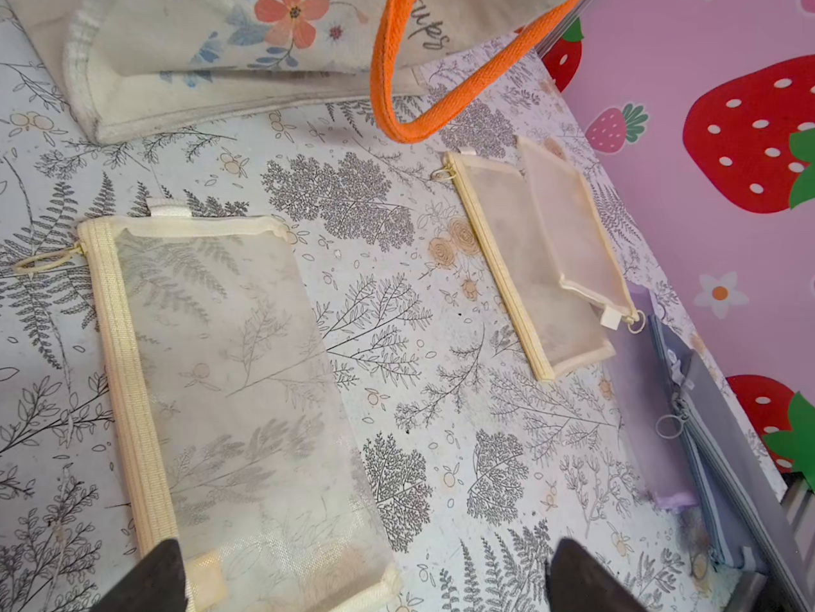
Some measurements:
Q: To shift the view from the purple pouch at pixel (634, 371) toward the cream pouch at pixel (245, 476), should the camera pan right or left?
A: left
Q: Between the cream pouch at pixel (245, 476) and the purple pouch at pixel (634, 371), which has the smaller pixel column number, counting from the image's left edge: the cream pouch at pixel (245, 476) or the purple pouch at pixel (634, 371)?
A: the cream pouch
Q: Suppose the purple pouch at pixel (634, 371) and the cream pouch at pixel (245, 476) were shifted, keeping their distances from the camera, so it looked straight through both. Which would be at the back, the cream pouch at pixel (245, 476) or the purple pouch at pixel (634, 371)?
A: the purple pouch
